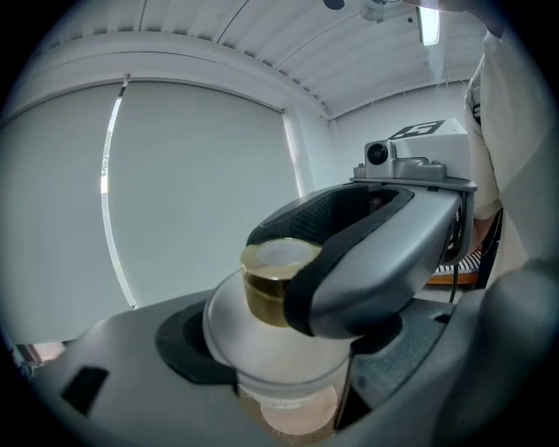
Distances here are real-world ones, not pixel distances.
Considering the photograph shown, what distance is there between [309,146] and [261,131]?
63.6cm

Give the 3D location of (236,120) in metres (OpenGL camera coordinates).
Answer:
(-0.443, 1.020, -1.084)

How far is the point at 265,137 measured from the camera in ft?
4.32

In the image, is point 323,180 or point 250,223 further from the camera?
point 323,180

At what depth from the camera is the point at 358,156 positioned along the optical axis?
192.2 centimetres

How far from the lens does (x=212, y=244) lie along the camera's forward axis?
94.0 centimetres

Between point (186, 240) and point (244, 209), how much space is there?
1.745 ft

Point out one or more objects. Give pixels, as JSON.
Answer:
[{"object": "window blind", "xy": [192, 192]}, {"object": "gold cap", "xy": [271, 280]}, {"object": "small container", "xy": [252, 335]}]

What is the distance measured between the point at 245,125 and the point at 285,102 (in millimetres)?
758

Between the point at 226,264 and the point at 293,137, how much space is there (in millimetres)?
1670

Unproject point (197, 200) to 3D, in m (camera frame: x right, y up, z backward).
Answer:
(-0.615, 0.161, -0.878)

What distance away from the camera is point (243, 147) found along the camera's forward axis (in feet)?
3.74

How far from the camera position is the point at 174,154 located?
751mm

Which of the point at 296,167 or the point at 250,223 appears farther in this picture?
the point at 296,167

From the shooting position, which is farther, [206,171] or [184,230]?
[206,171]

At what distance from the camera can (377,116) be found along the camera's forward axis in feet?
5.02

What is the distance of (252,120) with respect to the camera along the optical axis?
1.22 meters

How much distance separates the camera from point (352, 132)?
1.88 m
